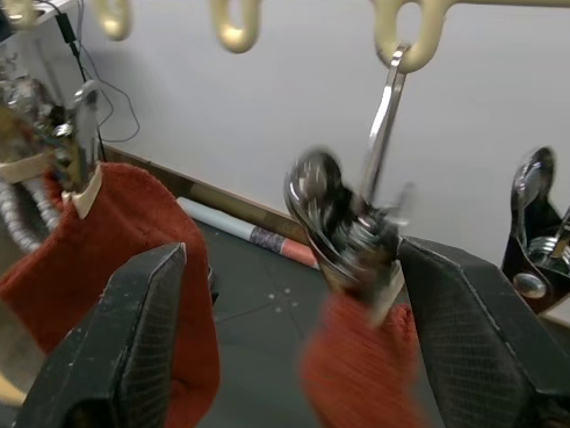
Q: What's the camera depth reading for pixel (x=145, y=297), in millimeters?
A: Approximately 73 mm.
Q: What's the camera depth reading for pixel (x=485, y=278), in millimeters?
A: Approximately 78 mm.
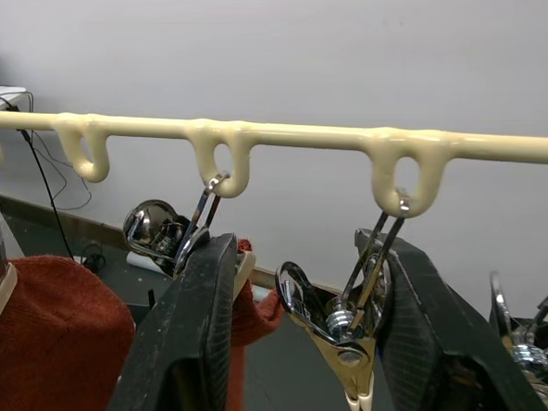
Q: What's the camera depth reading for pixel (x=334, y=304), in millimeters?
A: Approximately 91 mm.
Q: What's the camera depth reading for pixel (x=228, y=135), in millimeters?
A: Approximately 87 mm.
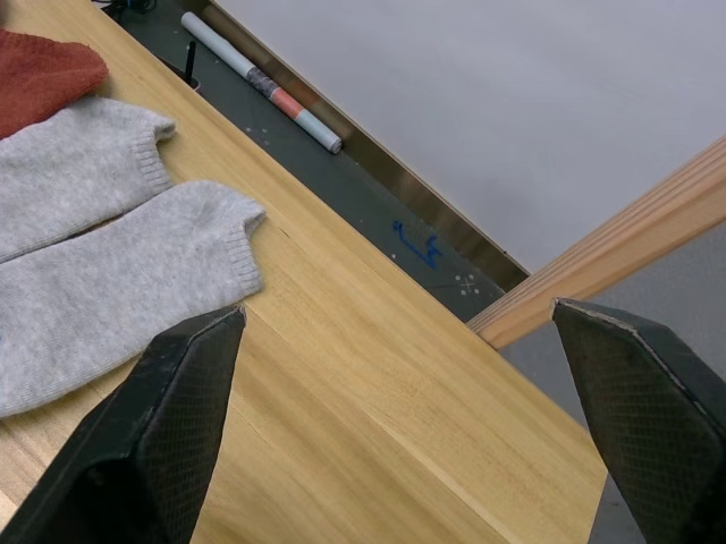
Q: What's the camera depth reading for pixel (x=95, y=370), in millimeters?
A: Approximately 209 mm.
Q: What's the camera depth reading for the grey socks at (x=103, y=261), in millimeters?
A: Approximately 246 mm.
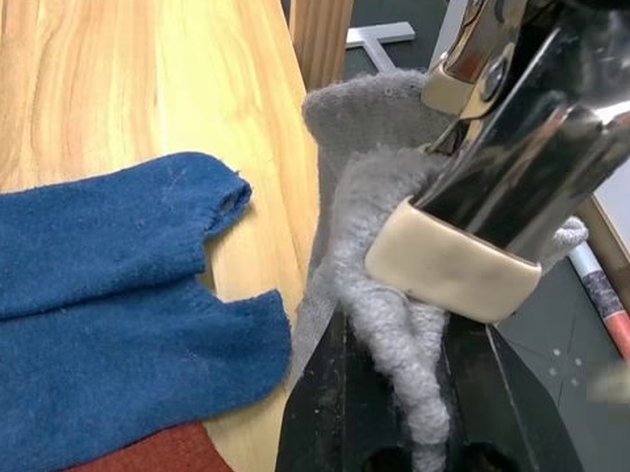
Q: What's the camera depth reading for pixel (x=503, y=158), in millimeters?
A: Approximately 63 mm.
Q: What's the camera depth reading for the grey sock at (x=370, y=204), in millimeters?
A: Approximately 80 mm.
